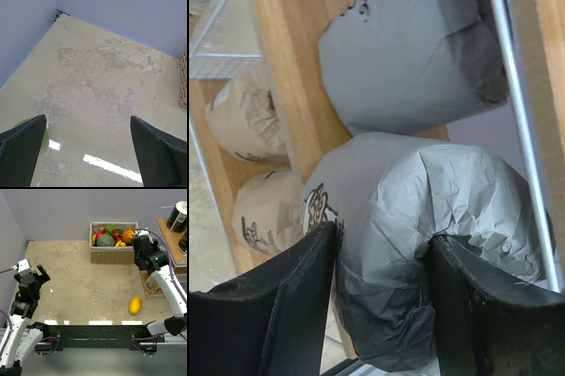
Q: What about the grey roll at (x=439, y=208), within 2 centimeters of the jaw tips?
A: no
